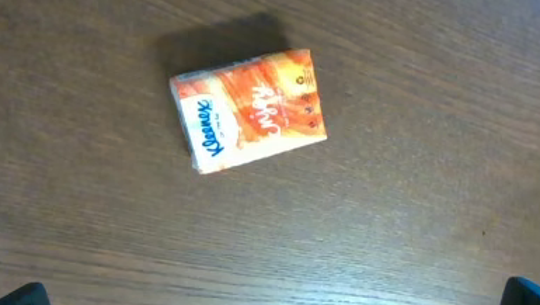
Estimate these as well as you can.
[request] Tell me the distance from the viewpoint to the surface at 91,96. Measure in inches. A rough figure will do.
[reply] Around 10 inches.
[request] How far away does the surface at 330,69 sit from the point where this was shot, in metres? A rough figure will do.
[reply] Around 0.28 metres.
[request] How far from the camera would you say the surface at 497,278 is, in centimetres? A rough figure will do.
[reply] Around 34 centimetres.
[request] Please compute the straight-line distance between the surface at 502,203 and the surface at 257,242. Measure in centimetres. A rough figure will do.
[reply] Around 18 centimetres.
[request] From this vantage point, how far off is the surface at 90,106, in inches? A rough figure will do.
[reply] Around 10 inches.
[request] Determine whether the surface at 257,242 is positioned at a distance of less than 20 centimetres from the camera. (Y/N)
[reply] N.
